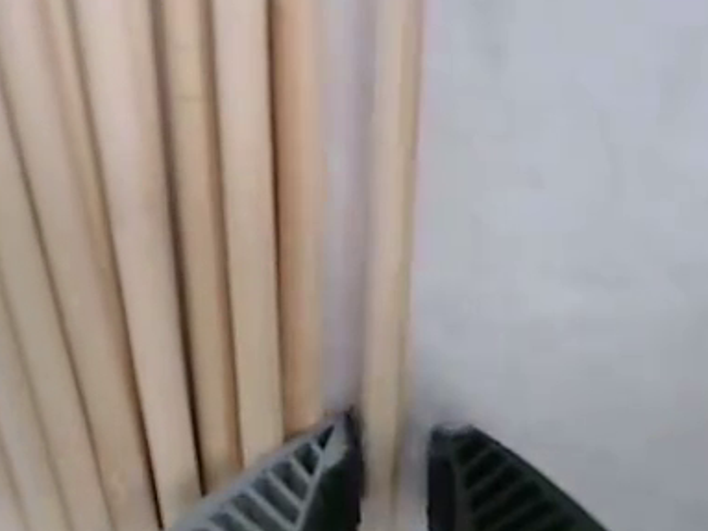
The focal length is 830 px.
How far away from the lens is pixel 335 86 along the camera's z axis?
0.370 feet

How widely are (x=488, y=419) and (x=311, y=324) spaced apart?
0.031 meters

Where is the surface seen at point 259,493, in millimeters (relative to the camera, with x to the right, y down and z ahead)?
(-13, 30, 112)

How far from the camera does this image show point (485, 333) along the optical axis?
0.393 feet

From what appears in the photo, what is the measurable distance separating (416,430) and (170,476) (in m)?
0.038

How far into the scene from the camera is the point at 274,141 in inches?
4.45

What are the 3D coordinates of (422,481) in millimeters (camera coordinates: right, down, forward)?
(10, 33, 125)

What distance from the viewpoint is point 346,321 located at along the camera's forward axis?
0.403 ft

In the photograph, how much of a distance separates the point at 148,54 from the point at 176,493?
65 millimetres

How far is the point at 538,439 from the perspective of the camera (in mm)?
124

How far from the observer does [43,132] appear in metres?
0.111

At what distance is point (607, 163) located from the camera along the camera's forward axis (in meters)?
0.109

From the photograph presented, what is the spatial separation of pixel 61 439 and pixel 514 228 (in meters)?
0.074

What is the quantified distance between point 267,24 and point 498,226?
40 millimetres

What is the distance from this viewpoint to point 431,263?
11.7 centimetres

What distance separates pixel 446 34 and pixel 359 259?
3.4 cm

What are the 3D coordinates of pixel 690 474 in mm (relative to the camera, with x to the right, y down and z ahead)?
(51, 32, 123)

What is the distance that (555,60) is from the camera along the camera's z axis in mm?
106
